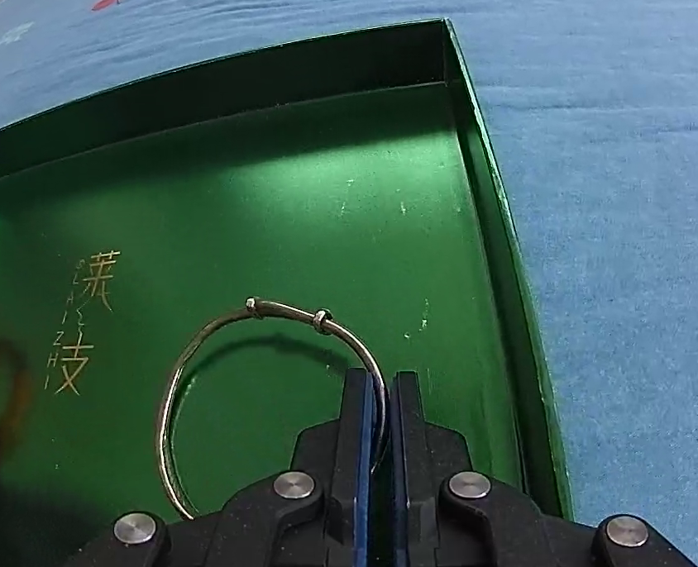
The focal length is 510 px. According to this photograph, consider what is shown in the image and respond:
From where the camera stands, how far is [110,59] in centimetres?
32.8

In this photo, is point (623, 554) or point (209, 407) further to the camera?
point (209, 407)

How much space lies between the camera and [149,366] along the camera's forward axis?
158 mm

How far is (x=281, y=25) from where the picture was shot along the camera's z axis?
0.968ft

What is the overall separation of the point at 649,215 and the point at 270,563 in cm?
16.1

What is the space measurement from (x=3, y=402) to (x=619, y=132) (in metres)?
0.269

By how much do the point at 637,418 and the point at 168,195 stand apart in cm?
19.1

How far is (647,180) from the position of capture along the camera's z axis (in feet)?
0.539

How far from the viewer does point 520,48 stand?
0.759 ft

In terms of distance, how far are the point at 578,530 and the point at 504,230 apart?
0.077 meters

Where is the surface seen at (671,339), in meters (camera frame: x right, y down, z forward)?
(0.095, 0.018, 0.128)

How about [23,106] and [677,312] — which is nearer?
[677,312]

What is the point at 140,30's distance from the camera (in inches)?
13.87

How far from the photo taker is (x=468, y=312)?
0.147m

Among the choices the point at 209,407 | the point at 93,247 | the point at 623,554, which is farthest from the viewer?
the point at 93,247

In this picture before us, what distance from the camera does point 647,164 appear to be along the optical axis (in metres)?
0.169

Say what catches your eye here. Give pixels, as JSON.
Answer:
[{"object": "thin silver bangle", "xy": [203, 341]}]

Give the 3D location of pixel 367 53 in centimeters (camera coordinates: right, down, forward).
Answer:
(0.7, -9.7, 19.9)
